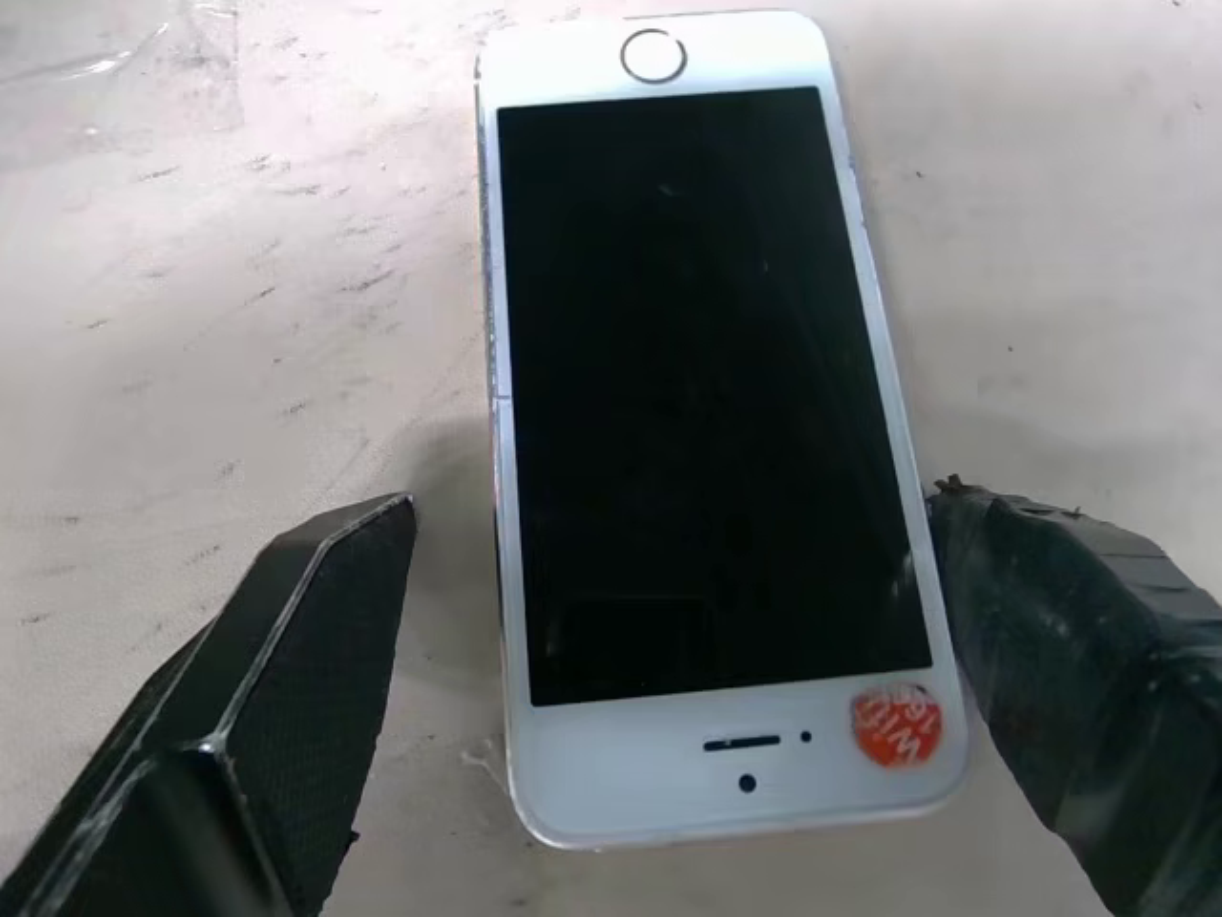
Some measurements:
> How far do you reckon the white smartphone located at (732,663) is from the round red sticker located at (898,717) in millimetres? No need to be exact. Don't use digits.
twenty-one millimetres
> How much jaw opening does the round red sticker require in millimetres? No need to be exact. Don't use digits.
eleven millimetres
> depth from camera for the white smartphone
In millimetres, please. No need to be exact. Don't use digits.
ninety-two millimetres
